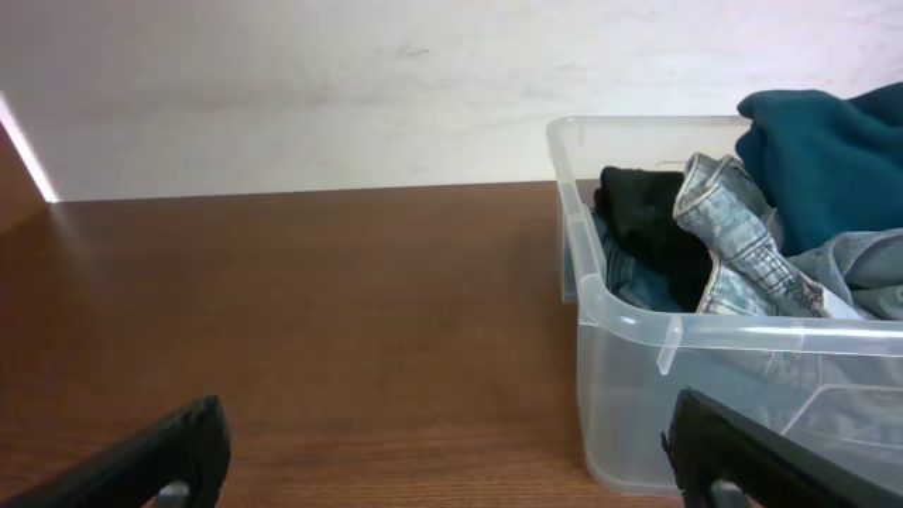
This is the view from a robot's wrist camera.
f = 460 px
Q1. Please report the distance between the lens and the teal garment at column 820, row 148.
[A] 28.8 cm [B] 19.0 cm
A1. A

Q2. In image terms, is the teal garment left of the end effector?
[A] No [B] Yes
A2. A

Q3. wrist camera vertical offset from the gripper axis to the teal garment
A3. 0.6 cm up

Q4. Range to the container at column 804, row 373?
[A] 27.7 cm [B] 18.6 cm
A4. B

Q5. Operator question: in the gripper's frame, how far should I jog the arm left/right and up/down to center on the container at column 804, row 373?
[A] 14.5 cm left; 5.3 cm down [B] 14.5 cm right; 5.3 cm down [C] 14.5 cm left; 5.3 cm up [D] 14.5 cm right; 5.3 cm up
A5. B

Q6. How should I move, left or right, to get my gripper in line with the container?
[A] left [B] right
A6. B

